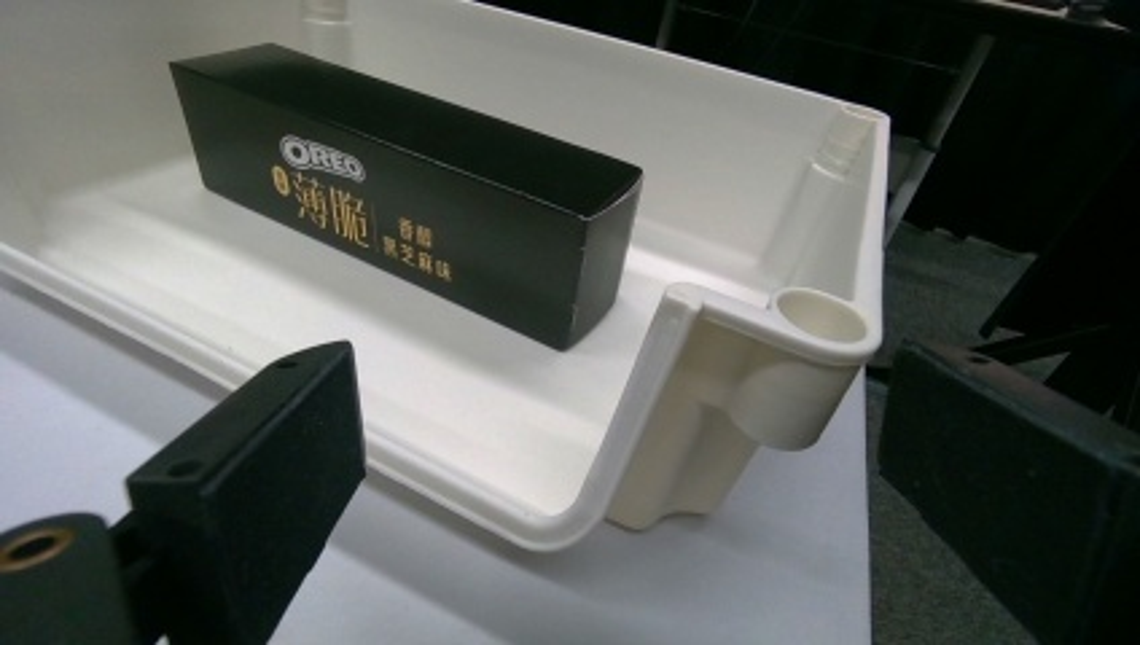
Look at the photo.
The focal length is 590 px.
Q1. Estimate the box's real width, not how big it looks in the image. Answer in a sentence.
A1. From the image, the width of the box is estimated at 2.7 in.

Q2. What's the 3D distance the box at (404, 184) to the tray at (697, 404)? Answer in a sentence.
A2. The straight-line distance between the box and the tray is 5.3 in.

